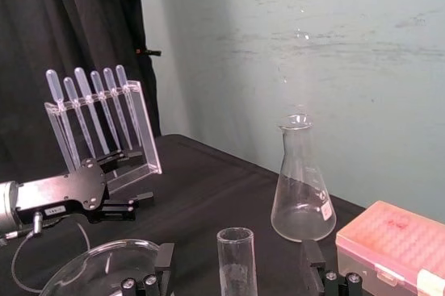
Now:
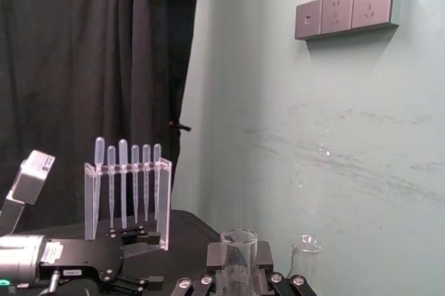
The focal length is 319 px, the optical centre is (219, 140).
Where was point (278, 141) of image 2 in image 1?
[253, 39]
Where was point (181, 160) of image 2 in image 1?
[160, 88]
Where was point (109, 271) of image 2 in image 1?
[93, 199]
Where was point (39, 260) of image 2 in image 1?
[14, 206]
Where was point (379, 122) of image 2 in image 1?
out of view
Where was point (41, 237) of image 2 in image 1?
[9, 183]
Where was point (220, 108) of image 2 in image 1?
[185, 21]
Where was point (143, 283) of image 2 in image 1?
[132, 203]
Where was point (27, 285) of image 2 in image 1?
[15, 234]
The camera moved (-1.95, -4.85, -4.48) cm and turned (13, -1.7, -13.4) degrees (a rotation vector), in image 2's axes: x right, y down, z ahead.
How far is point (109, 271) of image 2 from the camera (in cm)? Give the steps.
Match in image 1: (93, 199)
Lens distortion: small
With the camera's turn undone = (93, 199) rotated by (-13, 1.7, 13.4) degrees = (77, 244)
Disparity in x = 77 − 109 = -32 px
Pixels from centre = 77 − 219 = -142 px
Depth = (focal length × move right − pixels from centre × move ahead) ÷ disparity = (319 × (-1.95) − (-142) × (-4.48)) ÷ (-32) = (-622.05 − 636.16) ÷ (-32) = -1258.21 ÷ (-32) = 39.3 cm
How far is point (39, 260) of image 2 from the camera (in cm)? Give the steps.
Match in image 1: (14, 206)
Lens distortion: small
With the camera's turn undone = (14, 206) rotated by (-13, 1.7, 13.4) degrees = (-3, 232)
Disparity in x = -3 − 39 = -42 px
Pixels from centre = -3 − 219 = -222 px
Depth = (focal length × move right − pixels from centre × move ahead) ÷ disparity = (319 × (-1.95) − (-222) × (-4.48)) ÷ (-42) = (-622.05 − 994.56) ÷ (-42) = -1616.61 ÷ (-42) = 38.5 cm
